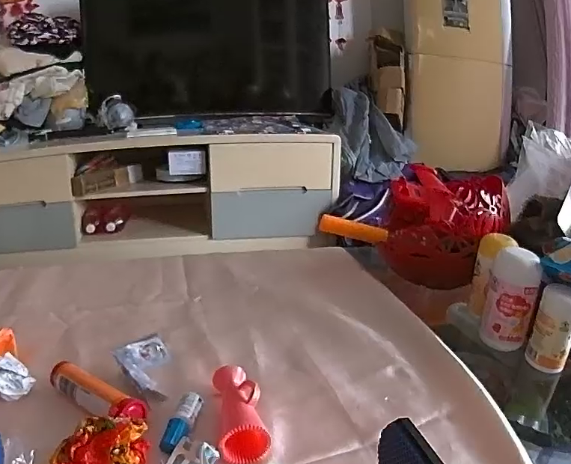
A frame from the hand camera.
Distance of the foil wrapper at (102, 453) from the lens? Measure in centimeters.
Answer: 25.5 centimeters
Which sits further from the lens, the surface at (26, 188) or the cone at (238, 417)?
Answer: the surface at (26, 188)
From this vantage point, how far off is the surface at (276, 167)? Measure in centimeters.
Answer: 167.7 centimeters
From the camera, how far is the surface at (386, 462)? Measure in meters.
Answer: 0.103 meters
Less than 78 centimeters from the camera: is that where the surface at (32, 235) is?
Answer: no
